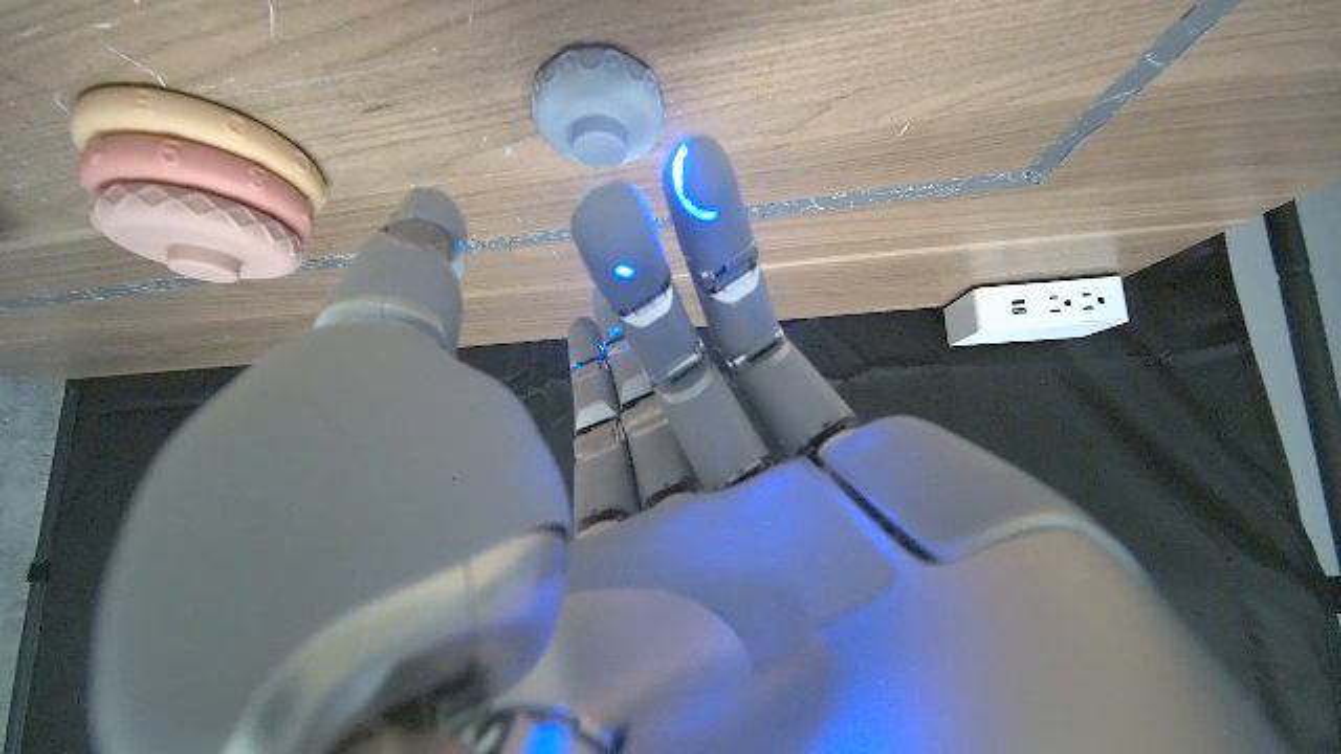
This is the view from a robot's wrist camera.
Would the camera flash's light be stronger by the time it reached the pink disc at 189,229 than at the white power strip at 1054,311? yes
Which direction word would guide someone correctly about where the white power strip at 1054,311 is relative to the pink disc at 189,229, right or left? right
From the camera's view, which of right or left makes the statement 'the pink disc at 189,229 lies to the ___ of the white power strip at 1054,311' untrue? right
